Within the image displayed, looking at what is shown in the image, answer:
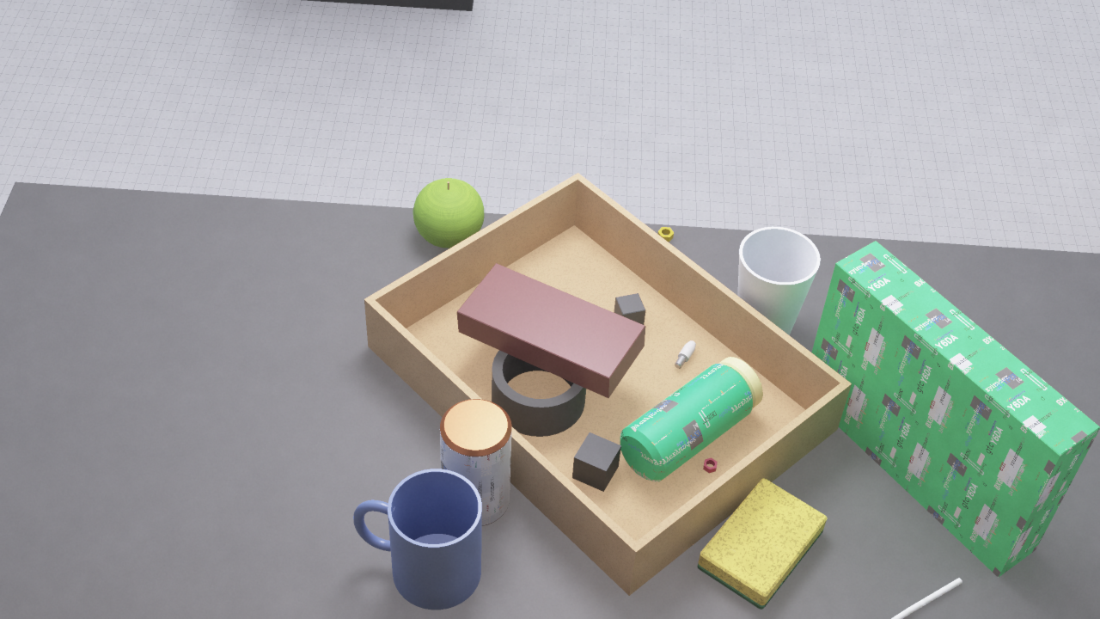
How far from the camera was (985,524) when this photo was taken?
135.7 cm

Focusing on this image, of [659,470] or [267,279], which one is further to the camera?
[267,279]

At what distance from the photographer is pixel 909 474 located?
142.2 centimetres

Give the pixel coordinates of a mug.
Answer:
(430, 521)

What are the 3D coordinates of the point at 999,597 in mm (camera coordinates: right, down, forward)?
(424, 272, 1362)

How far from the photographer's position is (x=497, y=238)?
1.574 m

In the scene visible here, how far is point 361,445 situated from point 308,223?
0.327 metres

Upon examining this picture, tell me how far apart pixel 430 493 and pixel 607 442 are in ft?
0.634

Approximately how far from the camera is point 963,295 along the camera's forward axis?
5.327 feet

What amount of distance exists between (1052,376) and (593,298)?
1.641ft

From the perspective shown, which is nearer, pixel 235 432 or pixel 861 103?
pixel 235 432

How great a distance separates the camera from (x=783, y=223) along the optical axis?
2.681m

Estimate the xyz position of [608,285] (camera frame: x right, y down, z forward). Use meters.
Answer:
(0.065, -0.026, 1.608)

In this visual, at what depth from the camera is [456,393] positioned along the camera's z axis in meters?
1.421

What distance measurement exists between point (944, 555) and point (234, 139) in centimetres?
179.2

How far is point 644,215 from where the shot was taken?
2.681 metres

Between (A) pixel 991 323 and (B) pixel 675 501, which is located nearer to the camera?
(B) pixel 675 501

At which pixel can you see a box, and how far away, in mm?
[552, 329], 1449 mm

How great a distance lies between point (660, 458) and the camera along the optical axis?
138.9 cm
